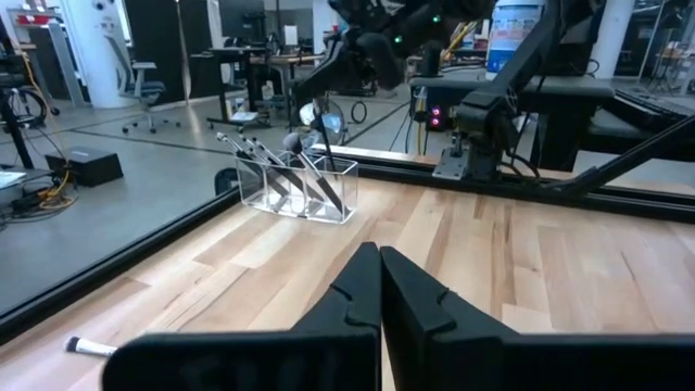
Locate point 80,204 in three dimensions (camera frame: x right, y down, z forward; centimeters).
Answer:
(-191.4, 4.3, 246.9)

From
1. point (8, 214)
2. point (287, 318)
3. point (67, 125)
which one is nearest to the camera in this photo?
point (287, 318)

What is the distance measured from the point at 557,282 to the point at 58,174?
3.453 m

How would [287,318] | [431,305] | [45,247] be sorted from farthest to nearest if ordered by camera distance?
[45,247]
[287,318]
[431,305]

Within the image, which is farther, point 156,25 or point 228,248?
point 156,25

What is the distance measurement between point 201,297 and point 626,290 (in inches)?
17.66

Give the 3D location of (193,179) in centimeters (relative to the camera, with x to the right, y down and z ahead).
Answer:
(-129.0, -15.6, 288.5)

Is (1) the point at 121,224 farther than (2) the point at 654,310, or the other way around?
(1) the point at 121,224

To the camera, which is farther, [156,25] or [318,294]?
[156,25]

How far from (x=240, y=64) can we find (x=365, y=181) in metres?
4.016

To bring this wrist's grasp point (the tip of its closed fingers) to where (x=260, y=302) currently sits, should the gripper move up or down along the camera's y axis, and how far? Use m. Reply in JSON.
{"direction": "down", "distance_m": 0.086}

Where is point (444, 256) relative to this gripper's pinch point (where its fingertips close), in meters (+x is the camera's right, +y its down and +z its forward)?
(0.104, 0.052, 0.319)

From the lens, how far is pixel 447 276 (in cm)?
39.5

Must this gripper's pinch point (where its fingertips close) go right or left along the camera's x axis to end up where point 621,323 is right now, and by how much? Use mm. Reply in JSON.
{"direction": "right", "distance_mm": 246}

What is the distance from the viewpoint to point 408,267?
0.087 m

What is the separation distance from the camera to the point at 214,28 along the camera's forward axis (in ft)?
15.469

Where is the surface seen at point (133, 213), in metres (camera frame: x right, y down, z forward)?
(-1.459, 0.099, 2.340)

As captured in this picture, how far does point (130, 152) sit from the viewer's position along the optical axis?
351.8 centimetres

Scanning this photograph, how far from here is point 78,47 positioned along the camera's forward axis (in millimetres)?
4089

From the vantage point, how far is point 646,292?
36.8 centimetres

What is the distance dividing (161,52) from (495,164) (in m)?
5.004

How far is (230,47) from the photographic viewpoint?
3907 mm

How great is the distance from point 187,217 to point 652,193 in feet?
2.322

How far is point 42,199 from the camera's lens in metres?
2.532

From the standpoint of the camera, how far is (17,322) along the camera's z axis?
0.314 metres

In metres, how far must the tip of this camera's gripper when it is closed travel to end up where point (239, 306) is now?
0.284

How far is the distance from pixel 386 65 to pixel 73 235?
7.983 ft
